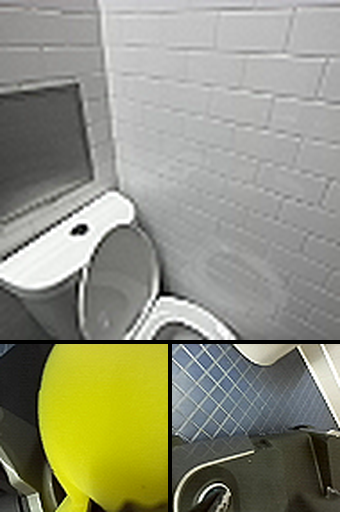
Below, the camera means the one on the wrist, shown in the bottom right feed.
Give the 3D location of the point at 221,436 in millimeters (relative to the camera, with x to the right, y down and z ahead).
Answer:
(-124, 29, 559)

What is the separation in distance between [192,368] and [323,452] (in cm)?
47.7

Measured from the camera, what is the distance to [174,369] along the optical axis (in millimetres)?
471

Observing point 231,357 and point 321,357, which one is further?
point 321,357

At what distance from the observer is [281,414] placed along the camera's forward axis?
74.9 cm

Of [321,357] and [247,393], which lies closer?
[247,393]

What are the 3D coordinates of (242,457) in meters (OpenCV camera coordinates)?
(-0.025, 0.055, 0.297)

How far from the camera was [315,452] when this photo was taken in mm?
494

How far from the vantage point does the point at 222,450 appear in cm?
30.8

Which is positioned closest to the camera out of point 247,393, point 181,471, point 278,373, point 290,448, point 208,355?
point 181,471

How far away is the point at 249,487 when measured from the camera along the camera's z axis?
297 mm

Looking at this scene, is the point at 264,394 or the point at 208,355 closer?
the point at 208,355

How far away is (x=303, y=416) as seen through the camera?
85.0 centimetres

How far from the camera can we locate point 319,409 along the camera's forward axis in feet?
3.093

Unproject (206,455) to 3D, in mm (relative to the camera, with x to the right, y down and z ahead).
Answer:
(-88, 50, 280)

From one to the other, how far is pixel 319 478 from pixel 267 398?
37.6cm

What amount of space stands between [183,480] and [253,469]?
129mm

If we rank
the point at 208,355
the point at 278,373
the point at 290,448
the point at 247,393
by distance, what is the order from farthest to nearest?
the point at 278,373
the point at 247,393
the point at 208,355
the point at 290,448

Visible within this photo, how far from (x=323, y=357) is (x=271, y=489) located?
73.1 centimetres

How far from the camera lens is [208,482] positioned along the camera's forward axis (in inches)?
9.42

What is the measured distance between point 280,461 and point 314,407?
64.5cm

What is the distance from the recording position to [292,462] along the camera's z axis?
1.433 feet

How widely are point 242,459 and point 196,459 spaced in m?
0.083
